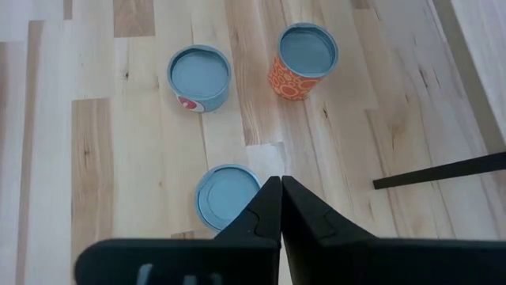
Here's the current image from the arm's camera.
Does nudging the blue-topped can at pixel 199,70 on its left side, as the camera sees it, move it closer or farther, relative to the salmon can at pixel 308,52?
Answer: closer
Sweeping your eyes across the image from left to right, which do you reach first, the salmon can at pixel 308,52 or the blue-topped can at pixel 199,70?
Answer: the blue-topped can
